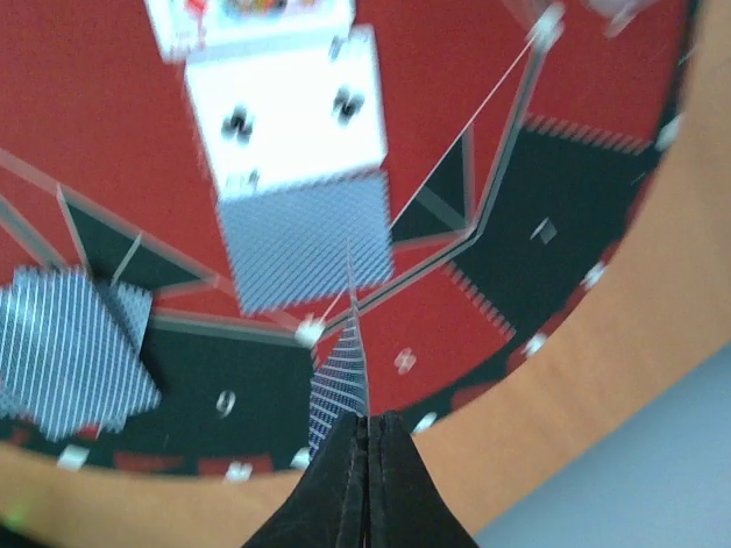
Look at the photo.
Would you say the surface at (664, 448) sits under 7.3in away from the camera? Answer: no
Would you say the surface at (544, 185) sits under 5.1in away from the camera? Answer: no
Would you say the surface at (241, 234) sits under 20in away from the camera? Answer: yes
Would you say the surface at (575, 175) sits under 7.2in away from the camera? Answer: no
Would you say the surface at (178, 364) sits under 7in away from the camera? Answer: no
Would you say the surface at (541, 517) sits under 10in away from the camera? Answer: no
